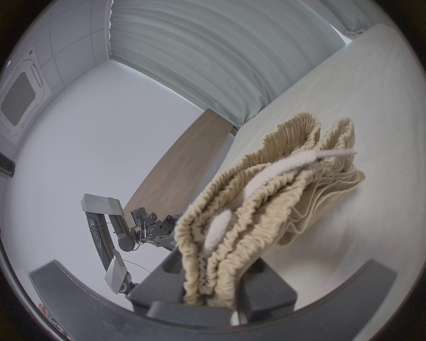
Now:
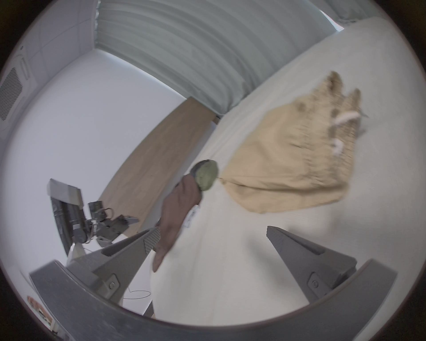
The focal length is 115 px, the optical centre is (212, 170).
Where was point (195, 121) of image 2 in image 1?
[215, 133]
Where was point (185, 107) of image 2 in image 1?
[204, 119]
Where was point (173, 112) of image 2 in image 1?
[194, 124]
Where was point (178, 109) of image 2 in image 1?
[198, 121]
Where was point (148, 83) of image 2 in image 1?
[167, 95]
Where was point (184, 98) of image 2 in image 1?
[202, 110]
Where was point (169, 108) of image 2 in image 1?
[188, 120]
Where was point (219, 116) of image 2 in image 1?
[237, 128]
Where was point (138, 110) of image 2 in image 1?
[159, 122]
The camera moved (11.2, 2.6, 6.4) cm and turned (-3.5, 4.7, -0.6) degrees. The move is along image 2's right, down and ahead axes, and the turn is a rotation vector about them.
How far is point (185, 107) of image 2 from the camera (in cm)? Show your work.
In image 1: (204, 119)
Lens distortion: too large to triangulate
Depth by eye ≈ 115.5 cm
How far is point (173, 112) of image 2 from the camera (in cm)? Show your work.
In image 1: (194, 124)
Lens distortion: too large to triangulate
Depth by eye ≈ 108.2 cm
